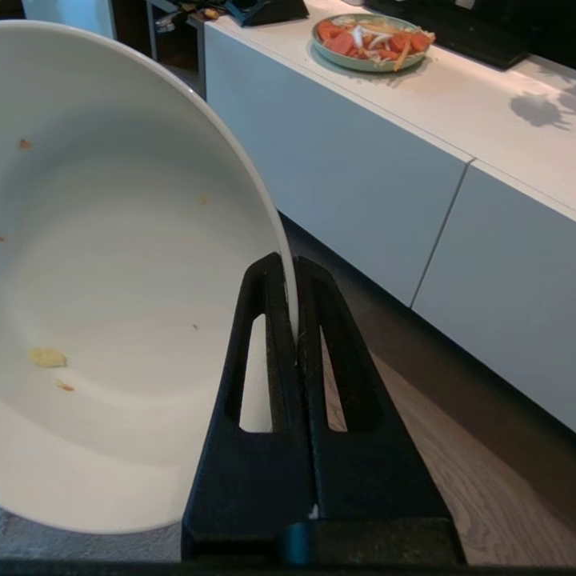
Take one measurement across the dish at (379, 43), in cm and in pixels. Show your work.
Physical size ≈ 18.6 cm
Endpoints: (312, 38), (428, 47)
Size in pixels = √((428 − 312)² + (47 − 38)²) = 116 px
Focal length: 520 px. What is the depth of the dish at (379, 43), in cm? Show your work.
Distance = focal length × physical size / size in pixels = 520 × 18.6 / 116 = 83.4 cm
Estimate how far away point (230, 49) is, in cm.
93.3
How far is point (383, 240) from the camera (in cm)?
86.1
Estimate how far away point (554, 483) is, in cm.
80.8
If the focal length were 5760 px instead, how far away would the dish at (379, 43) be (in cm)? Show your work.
Distance = focal length × physical size / size in pixels = 5760 × 18.6 / 116 = 923.6 cm
